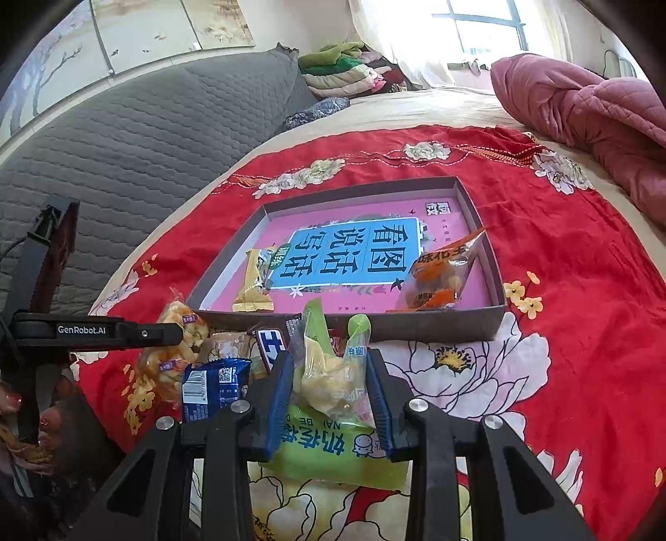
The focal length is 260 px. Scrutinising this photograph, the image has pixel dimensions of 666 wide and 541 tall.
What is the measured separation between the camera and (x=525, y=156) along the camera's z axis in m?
0.308

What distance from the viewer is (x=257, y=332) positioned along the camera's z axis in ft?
0.558

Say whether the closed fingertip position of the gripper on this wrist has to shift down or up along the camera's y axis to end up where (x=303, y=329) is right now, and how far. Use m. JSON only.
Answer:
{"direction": "up", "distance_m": 0.018}

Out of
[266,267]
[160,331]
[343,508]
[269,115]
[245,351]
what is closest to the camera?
[343,508]

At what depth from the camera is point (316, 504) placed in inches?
4.43

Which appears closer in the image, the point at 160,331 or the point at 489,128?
the point at 160,331

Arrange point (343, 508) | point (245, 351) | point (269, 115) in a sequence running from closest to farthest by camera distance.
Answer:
point (343, 508)
point (245, 351)
point (269, 115)

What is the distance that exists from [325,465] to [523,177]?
0.438 m

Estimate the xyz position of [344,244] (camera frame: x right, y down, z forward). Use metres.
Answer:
(0.016, -0.053, 0.290)

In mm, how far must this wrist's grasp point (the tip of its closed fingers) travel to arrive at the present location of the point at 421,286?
91

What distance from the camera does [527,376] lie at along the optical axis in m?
0.125

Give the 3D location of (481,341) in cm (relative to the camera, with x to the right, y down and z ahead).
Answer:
(11.2, 3.7, 16.4)

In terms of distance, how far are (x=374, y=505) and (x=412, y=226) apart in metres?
0.272

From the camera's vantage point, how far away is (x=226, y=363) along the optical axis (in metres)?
0.168

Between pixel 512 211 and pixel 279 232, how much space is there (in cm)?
31.6

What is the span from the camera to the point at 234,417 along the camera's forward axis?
0.225ft

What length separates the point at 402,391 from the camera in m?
0.085

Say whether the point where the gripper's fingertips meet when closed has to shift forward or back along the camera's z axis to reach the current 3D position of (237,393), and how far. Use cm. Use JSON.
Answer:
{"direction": "forward", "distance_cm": 2.5}

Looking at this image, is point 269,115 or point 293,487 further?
point 269,115

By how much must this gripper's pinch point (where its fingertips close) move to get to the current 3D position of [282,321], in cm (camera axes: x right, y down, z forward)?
(-3.5, -1.5, 4.7)

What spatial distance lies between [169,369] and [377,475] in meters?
0.175

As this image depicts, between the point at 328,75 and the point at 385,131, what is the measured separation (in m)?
1.371

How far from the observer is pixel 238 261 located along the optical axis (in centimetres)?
33.0

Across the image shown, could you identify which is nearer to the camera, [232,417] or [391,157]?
[232,417]

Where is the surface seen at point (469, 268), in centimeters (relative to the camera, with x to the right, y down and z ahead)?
(9.7, -1.6, 15.9)

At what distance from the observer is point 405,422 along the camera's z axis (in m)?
0.072

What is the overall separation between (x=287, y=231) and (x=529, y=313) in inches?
12.35
